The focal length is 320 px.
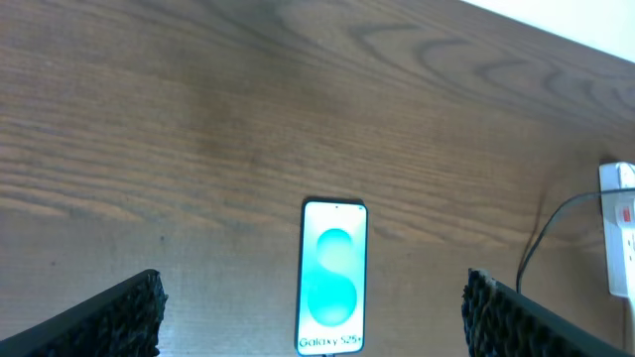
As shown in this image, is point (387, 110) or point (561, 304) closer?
point (387, 110)

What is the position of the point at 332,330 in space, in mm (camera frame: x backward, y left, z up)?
(-333, -13, -158)

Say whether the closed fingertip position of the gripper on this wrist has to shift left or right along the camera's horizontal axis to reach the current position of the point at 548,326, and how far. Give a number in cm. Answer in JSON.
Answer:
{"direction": "right", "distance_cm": 4.9}

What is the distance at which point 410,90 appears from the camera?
0.415 metres

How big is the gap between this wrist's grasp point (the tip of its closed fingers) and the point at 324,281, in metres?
0.253

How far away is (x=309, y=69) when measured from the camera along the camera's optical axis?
0.371 m

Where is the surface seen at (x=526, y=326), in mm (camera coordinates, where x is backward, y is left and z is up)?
(-73, -47, -34)

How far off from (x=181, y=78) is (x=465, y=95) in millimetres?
363

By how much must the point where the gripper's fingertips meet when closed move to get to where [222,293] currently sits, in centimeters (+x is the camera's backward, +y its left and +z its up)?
(-21.6, 9.4, -7.7)

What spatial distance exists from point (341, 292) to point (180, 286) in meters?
0.160

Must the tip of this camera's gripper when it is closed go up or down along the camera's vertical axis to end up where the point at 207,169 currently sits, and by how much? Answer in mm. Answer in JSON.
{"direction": "up", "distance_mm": 43}

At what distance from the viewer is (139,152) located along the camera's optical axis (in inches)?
11.91

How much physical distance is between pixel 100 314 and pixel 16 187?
0.948ft

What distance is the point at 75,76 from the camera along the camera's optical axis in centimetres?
29.3

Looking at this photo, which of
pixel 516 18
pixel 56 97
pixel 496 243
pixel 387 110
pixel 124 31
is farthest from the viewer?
pixel 516 18

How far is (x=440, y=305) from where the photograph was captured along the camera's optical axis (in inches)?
15.29

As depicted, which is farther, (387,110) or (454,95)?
(454,95)

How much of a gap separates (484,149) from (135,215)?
1.415 feet

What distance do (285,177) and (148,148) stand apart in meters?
0.135

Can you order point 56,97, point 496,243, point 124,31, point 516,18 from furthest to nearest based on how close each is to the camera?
point 516,18, point 496,243, point 124,31, point 56,97

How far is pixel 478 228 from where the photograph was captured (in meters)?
0.423

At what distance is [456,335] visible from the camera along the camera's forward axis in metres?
0.391

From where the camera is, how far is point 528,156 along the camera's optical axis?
0.471 metres

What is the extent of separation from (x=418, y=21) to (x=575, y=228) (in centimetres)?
38.9

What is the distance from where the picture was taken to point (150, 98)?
311 millimetres

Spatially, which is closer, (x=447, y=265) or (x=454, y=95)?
(x=447, y=265)

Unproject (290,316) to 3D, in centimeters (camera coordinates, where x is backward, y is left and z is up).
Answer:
(-32.9, 3.1, -14.1)
